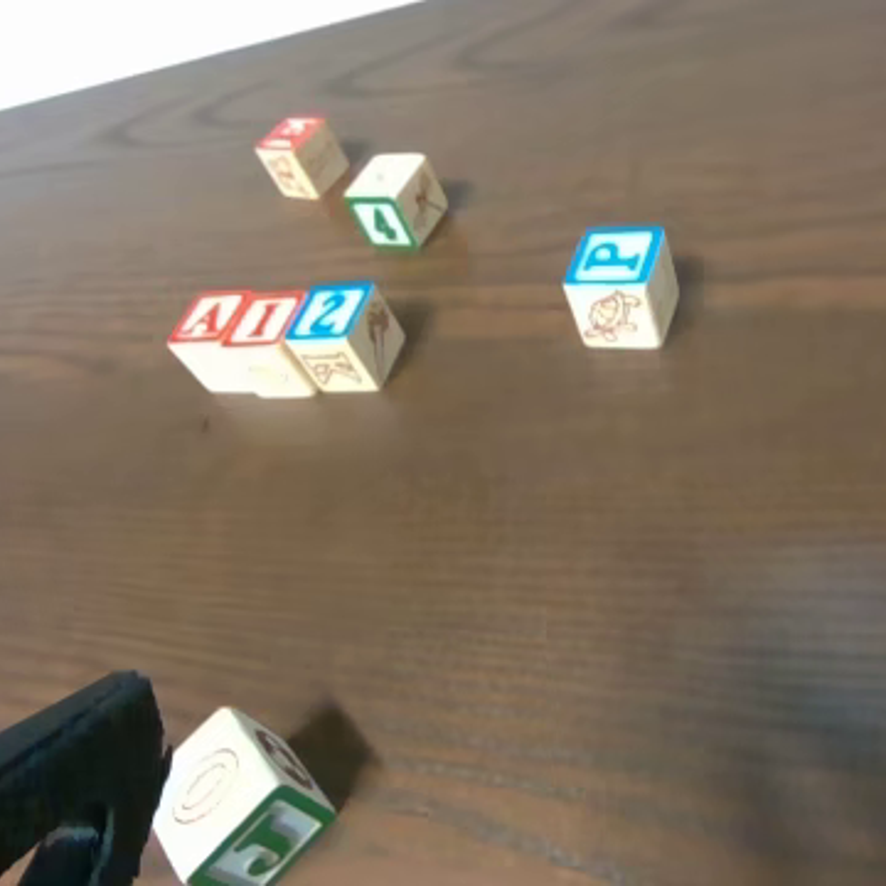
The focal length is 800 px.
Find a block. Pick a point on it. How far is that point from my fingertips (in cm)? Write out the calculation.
Where the fingertips would meet: pixel (537, 732), depth ≈ 9.5 cm
Block: pixel (621, 284), depth ≈ 26.2 cm
Ahead = object depth - fingertip depth = 26.2 - 9.5 = 16.7 cm
Right of the fingertips ≈ 2.7 cm
Down from the fingertips ≈ -8.6 cm
Total distance = √(ahead² + right² + down²) = √(16.7² + 2.7² + (-8.6)²) = 19.0 cm
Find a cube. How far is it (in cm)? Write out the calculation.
Location: (395, 198)
Edge pixels: (376, 159), (419, 245)
Apparent size = √((419 - 376)² + (245 - 159)²) = 96 px
True size ≈ 4.4 cm
Distance from the camera = focal length × true size / apparent size = 800 × 4.4 / 96 = 36.7 cm
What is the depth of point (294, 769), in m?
0.21
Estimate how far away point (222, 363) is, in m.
0.32
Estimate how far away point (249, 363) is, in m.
0.31
